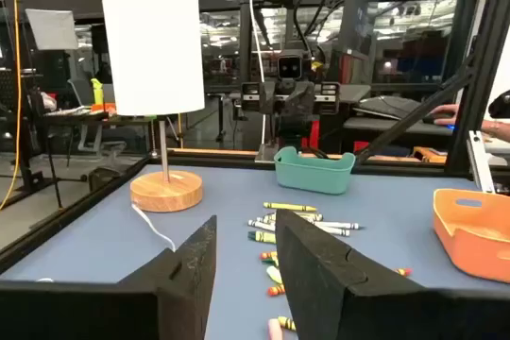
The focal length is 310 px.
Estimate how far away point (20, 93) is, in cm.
204.0
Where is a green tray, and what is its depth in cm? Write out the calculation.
Pixel: (319, 175)
Edges: (276, 166), (349, 174)
Span in pixels = √((349 − 276)² + (174 − 166)²) = 73 px
Actual span ≈ 14.0 cm
Distance = focal length × actual span / span in pixels = 310 × 14.0 / 73 = 59.5 cm
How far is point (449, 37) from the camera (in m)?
2.956
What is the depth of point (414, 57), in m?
3.054
